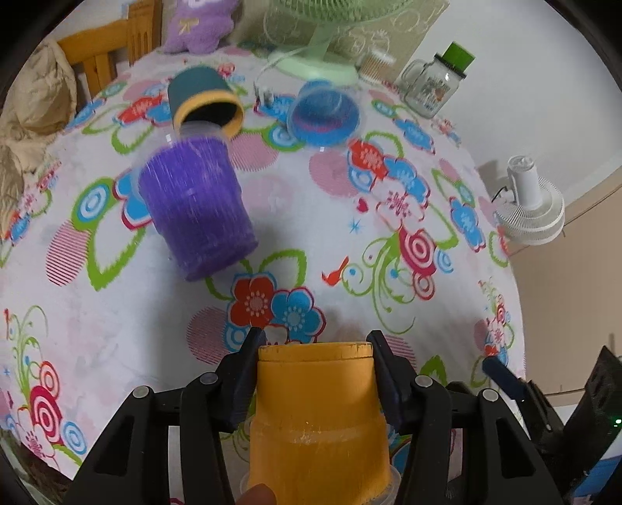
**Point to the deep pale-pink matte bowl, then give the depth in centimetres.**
The camera can't see the deep pale-pink matte bowl from here.

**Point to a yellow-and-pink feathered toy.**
I'd need a view that shows the yellow-and-pink feathered toy, and this one doesn't.

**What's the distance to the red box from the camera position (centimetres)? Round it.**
I don't see the red box anywhere in the frame.

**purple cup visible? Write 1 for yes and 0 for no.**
1

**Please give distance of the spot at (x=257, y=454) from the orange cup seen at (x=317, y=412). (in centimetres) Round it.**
Around 3 cm.

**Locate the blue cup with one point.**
(x=325, y=113)

